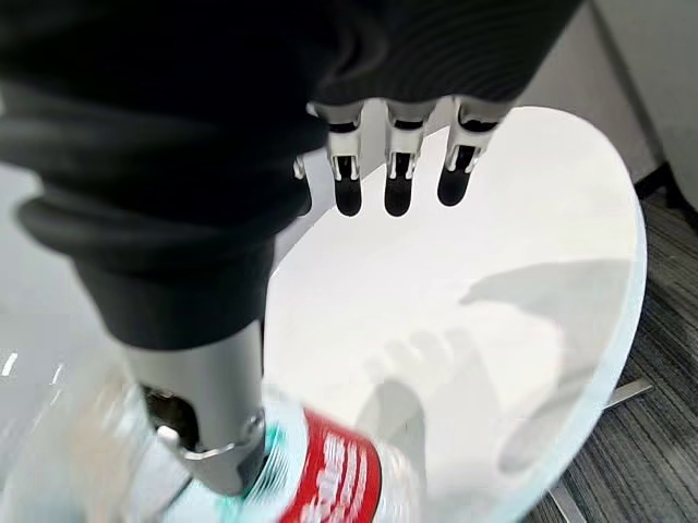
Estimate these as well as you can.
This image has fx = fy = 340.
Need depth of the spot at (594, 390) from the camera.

I'd say 168 mm.

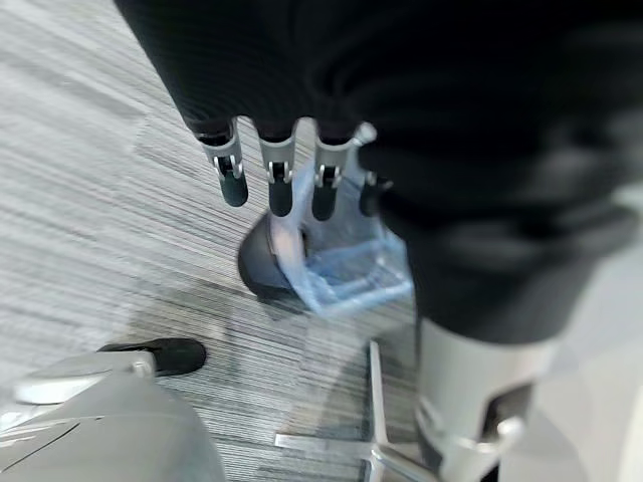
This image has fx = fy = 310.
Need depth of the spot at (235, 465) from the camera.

I'd say 601 mm.

